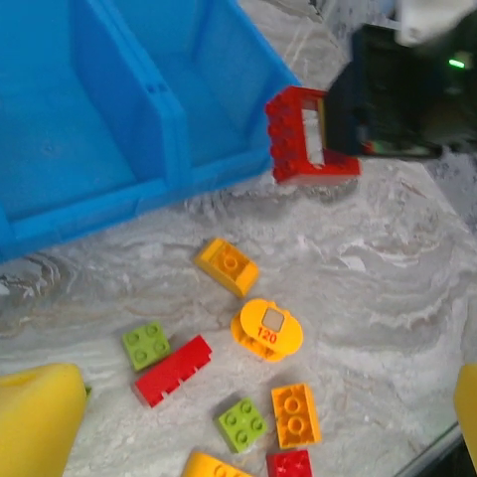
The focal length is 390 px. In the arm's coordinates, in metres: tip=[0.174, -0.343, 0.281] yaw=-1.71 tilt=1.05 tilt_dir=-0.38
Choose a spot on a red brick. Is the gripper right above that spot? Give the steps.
Red brick: at (172, 370)
Where the gripper would land: (138, 450)
Error right in the image ≈ 0.012 m
Error up in the image ≈ 0.055 m
Image right, in the arm's axes = (cos(yaw), sin(yaw)) = (cos(-1.71), sin(-1.71)) = (-0.139, -0.990)
Image up, in the arm's axes = (-sin(yaw), cos(yaw)) = (0.990, -0.139)
Move = error right × image right + error up × image up = 0.012 × (-0.139, -0.990) + 0.055 × (0.990, -0.139) = (0.053, -0.020) m
Goal = tip + move = (0.174, -0.343) + (0.053, -0.020) = (0.227, -0.363) m
Distance to move = √(0.053² + (-0.020)²) = 0.057 m
Lined up (within 0.02 m)? 0.057 ≥ 0.02, so no
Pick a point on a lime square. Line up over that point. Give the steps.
Lime square: at (146, 345)
Where the gripper would land: (138, 450)
Error right in the image ≈ -0.009 m, ignoring height (the point only appears right of the landing spot because of the viewpoint)
Error up in the image ≈ 0.076 m
Image right, in the arm's axes = (cos(yaw), sin(yaw)) = (cos(-1.71), sin(-1.71)) = (-0.139, -0.990)
Image up, in the arm's axes = (-sin(yaw), cos(yaw)) = (0.990, -0.139)
Move = error right × image right + error up × image up = -0.009 × (-0.139, -0.990) + 0.076 × (0.990, -0.139) = (0.076, -0.002) m
Goal = tip + move = (0.174, -0.343) + (0.076, -0.002) = (0.250, -0.345) m
Distance to move = √(0.076² + (-0.002)²) = 0.076 m
Lined up already (within 0.02 m)? 0.076 ≥ 0.02, so no
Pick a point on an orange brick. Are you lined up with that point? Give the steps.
Orange brick: at (227, 266)
Where the gripper would land: (138, 450)
Error right in the image ≈ 0.057 m
Error up in the image ≈ 0.163 m
Image right, in the arm's axes = (cos(yaw), sin(yaw)) = (cos(-1.71), sin(-1.71)) = (-0.139, -0.990)
Image up, in the arm's axes = (-sin(yaw), cos(yaw)) = (0.990, -0.139)
Move = error right × image right + error up × image up = 0.057 × (-0.139, -0.990) + 0.163 × (0.990, -0.139) = (0.153, -0.079) m
Goal = tip + move = (0.174, -0.343) + (0.153, -0.079) = (0.327, -0.422) m
Distance to move = √(0.153² + (-0.079)²) = 0.172 m
Lined up (within 0.02 m)? 0.172 ≥ 0.02, so no
